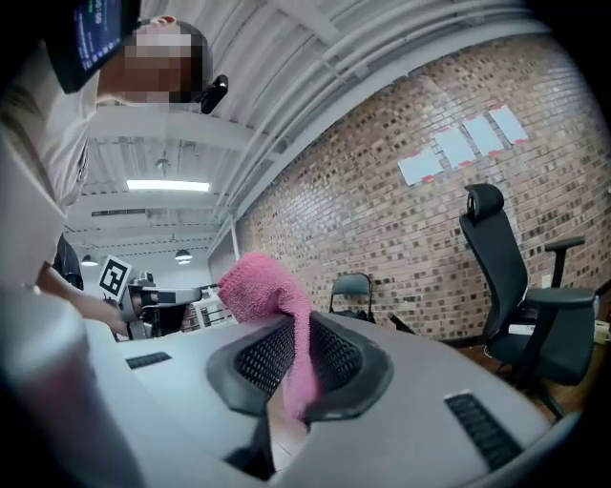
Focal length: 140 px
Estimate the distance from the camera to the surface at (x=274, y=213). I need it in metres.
2.20 metres
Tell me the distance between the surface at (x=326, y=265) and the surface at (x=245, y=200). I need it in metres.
2.34 metres
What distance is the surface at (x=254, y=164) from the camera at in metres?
1.99 metres
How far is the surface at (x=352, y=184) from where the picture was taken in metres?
1.28 metres
